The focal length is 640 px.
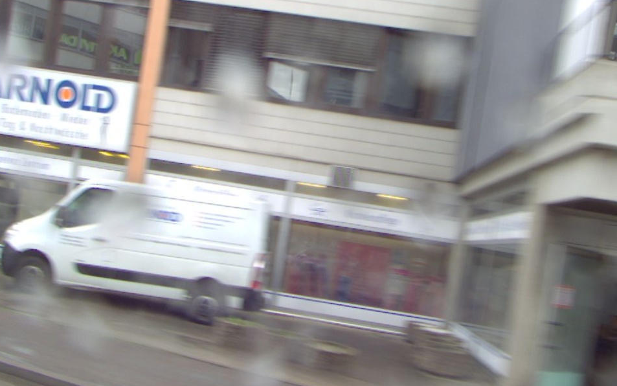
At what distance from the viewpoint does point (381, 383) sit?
331 inches

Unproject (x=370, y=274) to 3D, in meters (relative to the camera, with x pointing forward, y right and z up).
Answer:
(14.94, 1.45, -1.85)

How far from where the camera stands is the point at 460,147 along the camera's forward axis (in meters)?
13.7

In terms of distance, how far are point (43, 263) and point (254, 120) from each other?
18.1 feet

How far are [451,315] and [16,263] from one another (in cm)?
889

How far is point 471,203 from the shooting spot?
552 inches

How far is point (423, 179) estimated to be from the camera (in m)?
14.2

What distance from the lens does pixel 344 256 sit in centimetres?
1463

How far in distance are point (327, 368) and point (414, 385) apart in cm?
149

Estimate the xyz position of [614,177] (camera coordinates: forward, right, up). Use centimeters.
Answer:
(708, 330, 15)

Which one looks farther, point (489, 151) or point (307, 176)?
point (307, 176)

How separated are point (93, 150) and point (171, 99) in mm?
2125

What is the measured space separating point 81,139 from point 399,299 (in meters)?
8.21

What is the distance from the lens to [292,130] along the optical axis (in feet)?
47.2

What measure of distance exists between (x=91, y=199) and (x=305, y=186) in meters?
5.19

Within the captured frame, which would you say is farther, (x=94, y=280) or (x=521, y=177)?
(x=94, y=280)

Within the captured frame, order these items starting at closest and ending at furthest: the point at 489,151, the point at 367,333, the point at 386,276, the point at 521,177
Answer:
1. the point at 521,177
2. the point at 489,151
3. the point at 367,333
4. the point at 386,276

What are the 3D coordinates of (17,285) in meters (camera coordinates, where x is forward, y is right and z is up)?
(11.07, -5.17, -1.58)

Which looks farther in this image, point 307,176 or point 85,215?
point 307,176

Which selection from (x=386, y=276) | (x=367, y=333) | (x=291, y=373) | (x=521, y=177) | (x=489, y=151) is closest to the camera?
(x=291, y=373)

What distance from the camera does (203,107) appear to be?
47.7 feet

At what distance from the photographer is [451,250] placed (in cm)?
1425

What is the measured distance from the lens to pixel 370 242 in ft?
47.9
